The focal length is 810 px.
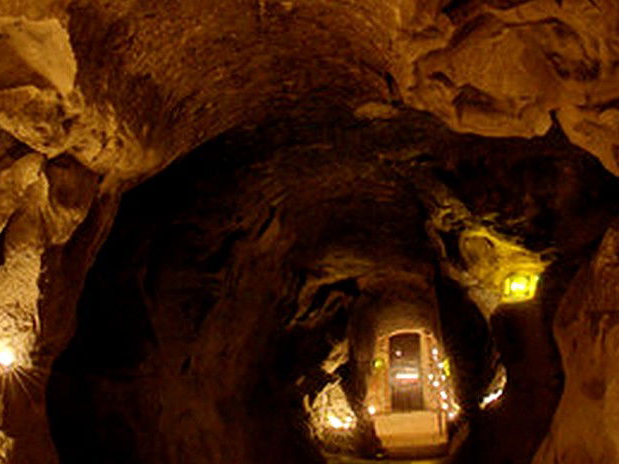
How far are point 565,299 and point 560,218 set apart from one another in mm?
2445

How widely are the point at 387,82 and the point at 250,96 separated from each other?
3.91 ft

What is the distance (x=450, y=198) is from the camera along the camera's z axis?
944 cm

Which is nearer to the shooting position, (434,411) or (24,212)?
(24,212)

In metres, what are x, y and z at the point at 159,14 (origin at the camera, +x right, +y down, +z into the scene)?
(-0.89, -1.30, 4.76)

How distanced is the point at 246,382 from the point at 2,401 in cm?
615

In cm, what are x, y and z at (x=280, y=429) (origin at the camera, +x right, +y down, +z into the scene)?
(-43, 296, 1235)

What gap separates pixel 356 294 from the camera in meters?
16.0

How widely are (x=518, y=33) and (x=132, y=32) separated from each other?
2331 mm

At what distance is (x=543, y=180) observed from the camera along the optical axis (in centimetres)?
832

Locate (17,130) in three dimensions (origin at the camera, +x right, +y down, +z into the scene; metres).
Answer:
(-1.70, -0.59, 4.69)

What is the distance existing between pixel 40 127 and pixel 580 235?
19.4 ft

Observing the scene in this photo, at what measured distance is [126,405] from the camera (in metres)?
8.71

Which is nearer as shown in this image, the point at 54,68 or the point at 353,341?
the point at 54,68

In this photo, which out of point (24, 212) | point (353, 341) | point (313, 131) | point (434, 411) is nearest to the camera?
point (24, 212)

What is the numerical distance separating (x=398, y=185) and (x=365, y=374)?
10.4m

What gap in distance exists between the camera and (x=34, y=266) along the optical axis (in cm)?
547

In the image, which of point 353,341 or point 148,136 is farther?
point 353,341

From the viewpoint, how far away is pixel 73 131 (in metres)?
4.94

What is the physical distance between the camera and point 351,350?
710 inches

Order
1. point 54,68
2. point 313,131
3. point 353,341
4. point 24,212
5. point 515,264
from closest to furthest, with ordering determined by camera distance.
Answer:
point 54,68 → point 24,212 → point 313,131 → point 515,264 → point 353,341

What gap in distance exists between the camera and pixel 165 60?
17.3 feet

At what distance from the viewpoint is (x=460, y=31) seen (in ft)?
15.5
